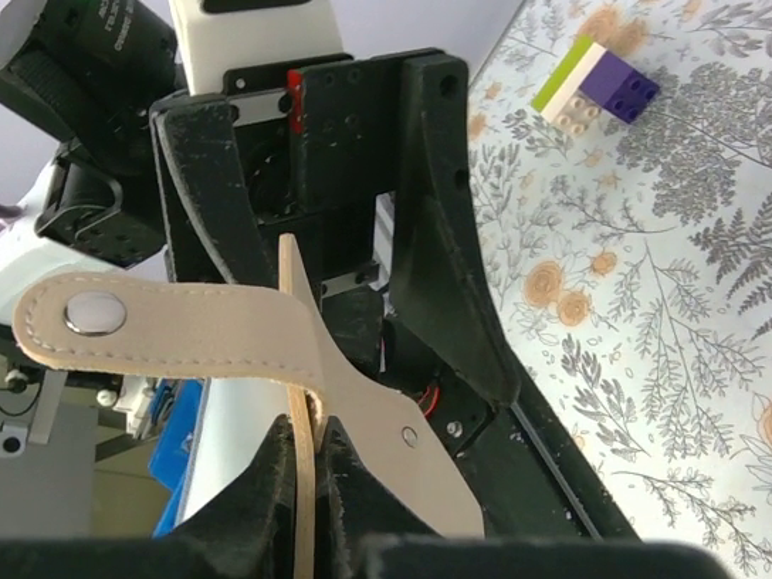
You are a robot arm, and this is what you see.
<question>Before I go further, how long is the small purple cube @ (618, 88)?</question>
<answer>It's about 0.048 m long.</answer>
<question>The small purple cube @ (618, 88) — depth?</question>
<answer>I'd say 0.440 m.</answer>
